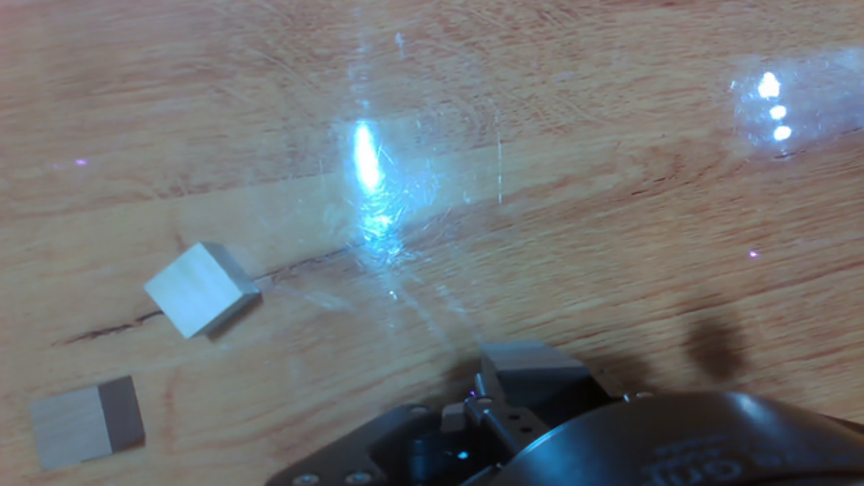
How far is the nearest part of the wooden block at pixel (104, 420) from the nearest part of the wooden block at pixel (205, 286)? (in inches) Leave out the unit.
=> 1.6
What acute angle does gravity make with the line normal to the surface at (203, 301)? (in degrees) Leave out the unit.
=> 1
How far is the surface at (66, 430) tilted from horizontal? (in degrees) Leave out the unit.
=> 2
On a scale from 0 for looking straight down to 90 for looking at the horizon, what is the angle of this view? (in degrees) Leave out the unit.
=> 2
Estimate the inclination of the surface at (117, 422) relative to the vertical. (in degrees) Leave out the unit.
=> 0
